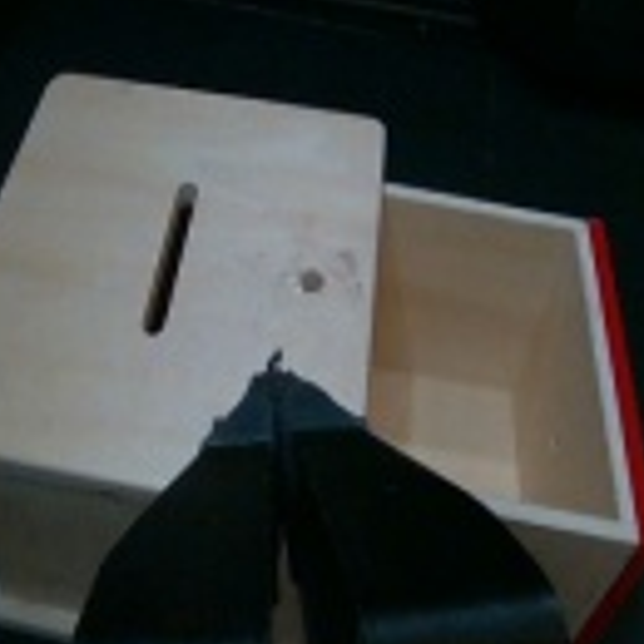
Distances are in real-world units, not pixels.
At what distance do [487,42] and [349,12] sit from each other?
0.337ft

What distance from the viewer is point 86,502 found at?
0.851 ft

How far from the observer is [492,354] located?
14.96 inches

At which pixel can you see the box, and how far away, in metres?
(180, 299), 0.283 metres

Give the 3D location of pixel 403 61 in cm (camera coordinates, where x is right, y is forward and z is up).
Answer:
(5.7, 55.4, 13.9)

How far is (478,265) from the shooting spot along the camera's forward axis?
34.9 cm

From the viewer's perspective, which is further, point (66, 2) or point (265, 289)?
point (66, 2)

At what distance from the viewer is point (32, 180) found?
30.8cm

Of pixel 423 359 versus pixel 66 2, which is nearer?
pixel 423 359

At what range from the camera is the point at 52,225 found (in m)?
0.298

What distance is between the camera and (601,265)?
0.324 metres

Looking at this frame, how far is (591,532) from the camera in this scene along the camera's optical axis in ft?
0.845

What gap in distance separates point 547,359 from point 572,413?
0.123 feet

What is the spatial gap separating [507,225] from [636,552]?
116 mm

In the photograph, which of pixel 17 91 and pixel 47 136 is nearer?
pixel 47 136

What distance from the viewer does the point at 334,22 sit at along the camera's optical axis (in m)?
0.579

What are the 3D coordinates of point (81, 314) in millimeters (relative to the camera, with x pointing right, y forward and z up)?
(-88, 278, 2)

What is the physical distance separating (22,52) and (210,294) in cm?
33.6
